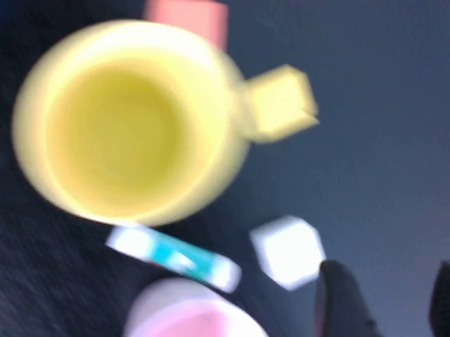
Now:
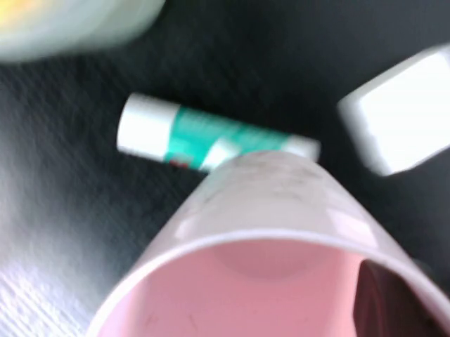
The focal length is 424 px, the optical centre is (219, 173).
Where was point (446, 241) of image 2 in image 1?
[313, 325]
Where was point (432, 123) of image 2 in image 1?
[312, 247]
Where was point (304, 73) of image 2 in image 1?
[242, 204]
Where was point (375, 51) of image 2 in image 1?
[285, 198]
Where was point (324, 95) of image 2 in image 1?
[252, 220]
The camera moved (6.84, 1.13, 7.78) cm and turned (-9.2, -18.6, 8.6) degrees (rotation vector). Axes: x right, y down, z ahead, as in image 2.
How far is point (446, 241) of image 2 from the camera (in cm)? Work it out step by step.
Match in image 1: (313, 325)
Lens distortion: small
With the camera's turn undone = (313, 325) rotated by (9.2, 18.6, -8.6) degrees = (486, 239)
Disparity in x = 486 − 446 = 40 px
Pixels from centre = 486 − 219 = 267 px
Depth = (focal length × move right − pixels from centre × move ahead) ÷ disparity = (424 × 6.84 − 267 × 7.78) ÷ 40 = (2900.16 − 2077.26) ÷ 40 = 822.9 ÷ 40 = 20.6 cm
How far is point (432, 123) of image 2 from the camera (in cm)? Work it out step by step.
Match in image 1: (312, 247)
Lens distortion: small
With the camera's turn undone = (312, 247) rotated by (9.2, 18.6, -8.6) degrees = (477, 155)
Disparity in x = 477 − 432 = 45 px
Pixels from centre = 477 − 219 = 258 px
Depth = (focal length × move right − pixels from centre × move ahead) ÷ disparity = (424 × 6.84 − 258 × 7.78) ÷ 45 = (2900.16 − 2007.24) ÷ 45 = 892.92 ÷ 45 = 19.8 cm
